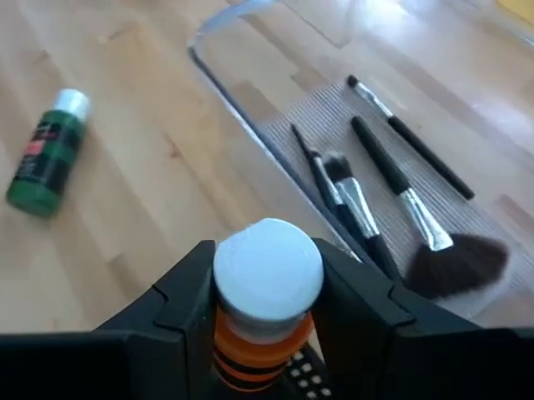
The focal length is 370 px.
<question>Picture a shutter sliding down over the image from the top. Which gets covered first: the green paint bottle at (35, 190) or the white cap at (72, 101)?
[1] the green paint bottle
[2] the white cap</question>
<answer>2</answer>
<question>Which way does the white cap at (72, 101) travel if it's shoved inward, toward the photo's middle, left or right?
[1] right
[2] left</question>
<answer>1</answer>
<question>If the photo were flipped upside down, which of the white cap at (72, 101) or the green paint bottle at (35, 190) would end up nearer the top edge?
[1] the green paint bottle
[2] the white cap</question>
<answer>1</answer>
